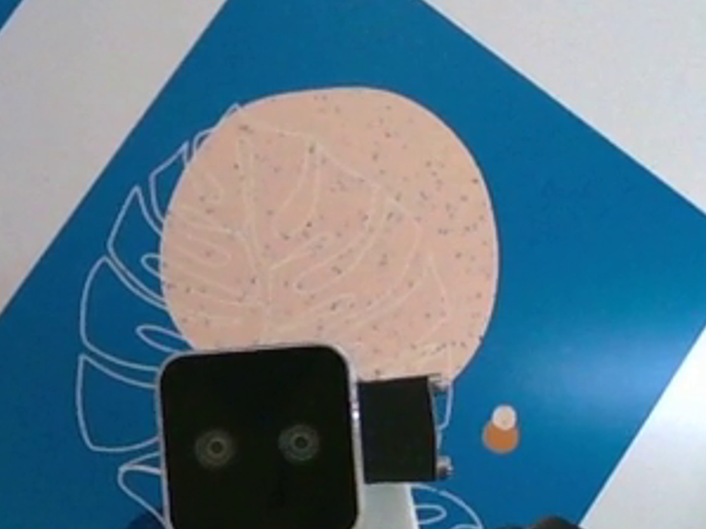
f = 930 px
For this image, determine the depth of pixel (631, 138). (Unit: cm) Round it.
72
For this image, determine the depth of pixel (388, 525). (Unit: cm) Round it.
19
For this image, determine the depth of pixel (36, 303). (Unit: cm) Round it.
61
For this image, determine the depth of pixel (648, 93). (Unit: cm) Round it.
73
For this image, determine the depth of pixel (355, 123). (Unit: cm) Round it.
67
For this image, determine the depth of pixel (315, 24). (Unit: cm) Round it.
67
